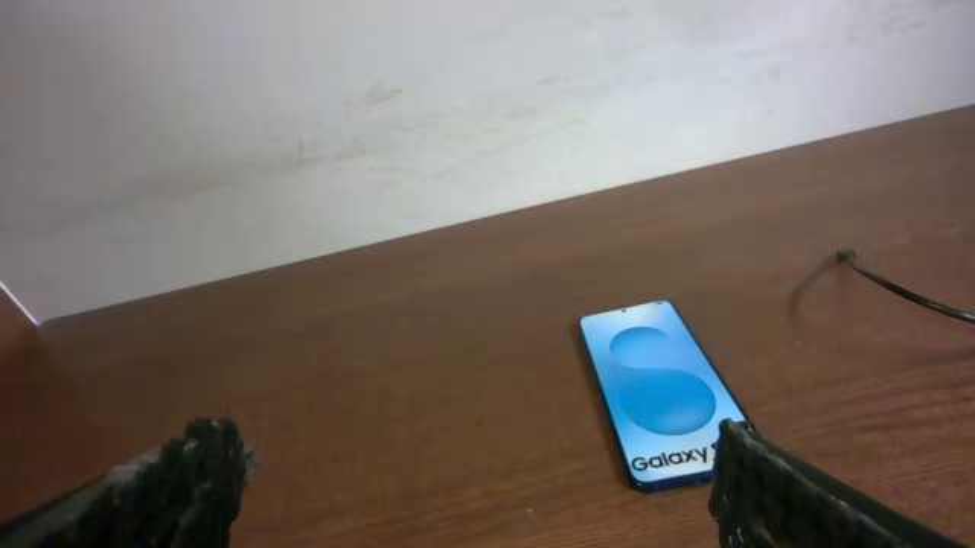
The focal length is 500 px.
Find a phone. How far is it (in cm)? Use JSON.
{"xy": [668, 398], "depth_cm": 30.9}
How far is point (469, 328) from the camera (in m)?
0.43
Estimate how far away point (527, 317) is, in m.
0.43
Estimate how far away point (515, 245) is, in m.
0.55
